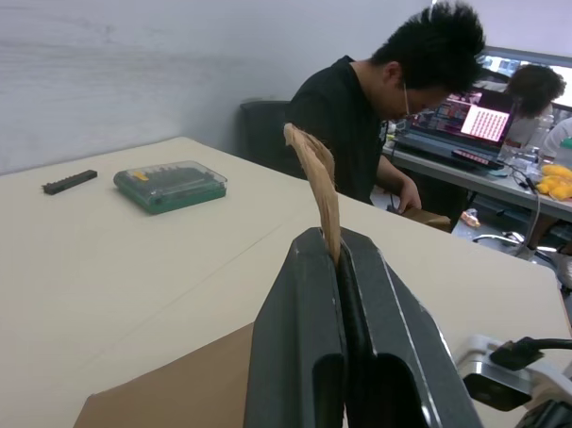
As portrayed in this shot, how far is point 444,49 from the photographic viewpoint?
0.833 m

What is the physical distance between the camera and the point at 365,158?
0.964m

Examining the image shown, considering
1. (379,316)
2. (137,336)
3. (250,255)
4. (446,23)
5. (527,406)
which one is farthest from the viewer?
(446,23)

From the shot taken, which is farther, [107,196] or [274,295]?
[107,196]

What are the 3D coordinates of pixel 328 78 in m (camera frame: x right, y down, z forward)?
(0.101, -0.329, 0.902)

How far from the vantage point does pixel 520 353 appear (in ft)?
0.752

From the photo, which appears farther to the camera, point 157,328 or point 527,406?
point 157,328

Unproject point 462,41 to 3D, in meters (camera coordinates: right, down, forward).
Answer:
(0.395, -0.388, 0.831)

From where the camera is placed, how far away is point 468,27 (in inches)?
32.48

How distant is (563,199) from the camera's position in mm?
1255

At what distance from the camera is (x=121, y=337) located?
0.350 metres

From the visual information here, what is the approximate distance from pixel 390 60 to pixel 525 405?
807 millimetres

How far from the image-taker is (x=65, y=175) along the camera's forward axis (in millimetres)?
652

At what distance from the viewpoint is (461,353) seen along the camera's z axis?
0.848 ft

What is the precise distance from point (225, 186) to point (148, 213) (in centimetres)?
15.2

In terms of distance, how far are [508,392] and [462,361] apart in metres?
0.030

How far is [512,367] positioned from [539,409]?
2.6 cm

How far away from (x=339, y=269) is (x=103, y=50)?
33.04 inches

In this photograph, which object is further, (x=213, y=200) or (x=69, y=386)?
(x=213, y=200)

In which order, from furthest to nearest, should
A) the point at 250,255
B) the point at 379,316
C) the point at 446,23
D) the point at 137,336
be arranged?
the point at 446,23
the point at 250,255
the point at 137,336
the point at 379,316

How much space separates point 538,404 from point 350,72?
823mm

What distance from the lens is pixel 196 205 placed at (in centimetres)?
63.2

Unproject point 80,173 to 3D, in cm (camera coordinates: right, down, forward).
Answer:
(-35.6, -7.0, 64.0)
